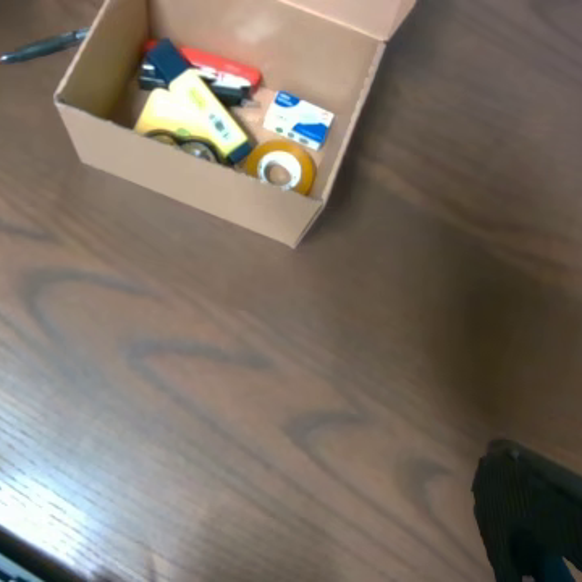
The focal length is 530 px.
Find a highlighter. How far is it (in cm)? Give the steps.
Location: (186, 88)
Endpoints: (154, 46), (241, 159)
Span in the image = √((241 - 154)² + (159 - 46)²) = 143 px
Actual span ≈ 11.4 cm
Distance = focal length · actual span / span in the image = 530 · 11.4 / 143 = 42.3 cm
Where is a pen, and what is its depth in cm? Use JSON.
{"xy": [44, 47], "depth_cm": 44.7}
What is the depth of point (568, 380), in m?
0.42
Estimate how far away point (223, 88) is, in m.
0.43
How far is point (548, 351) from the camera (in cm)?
42.7
